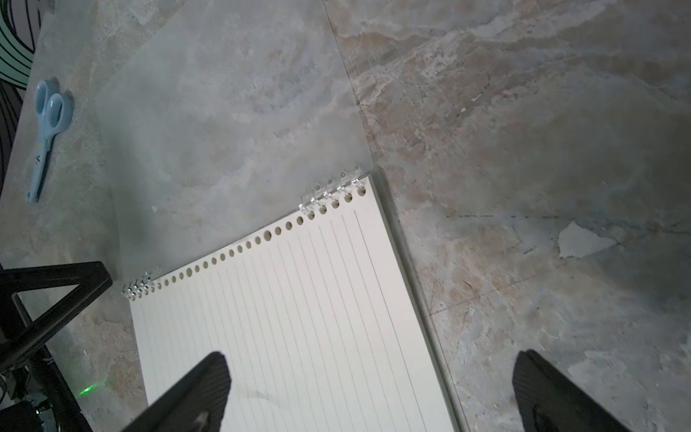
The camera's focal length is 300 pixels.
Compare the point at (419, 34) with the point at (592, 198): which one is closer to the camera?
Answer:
point at (592, 198)
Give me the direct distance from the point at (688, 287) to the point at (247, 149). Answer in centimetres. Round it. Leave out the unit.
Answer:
25
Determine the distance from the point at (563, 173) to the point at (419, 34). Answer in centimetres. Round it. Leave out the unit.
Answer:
10
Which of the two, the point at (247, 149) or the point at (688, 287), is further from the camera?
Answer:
point at (247, 149)
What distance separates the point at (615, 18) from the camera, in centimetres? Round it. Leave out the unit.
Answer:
12
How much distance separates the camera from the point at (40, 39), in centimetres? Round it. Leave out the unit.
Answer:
37
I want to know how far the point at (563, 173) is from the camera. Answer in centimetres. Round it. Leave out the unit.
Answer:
13
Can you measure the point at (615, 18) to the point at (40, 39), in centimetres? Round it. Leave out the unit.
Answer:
55
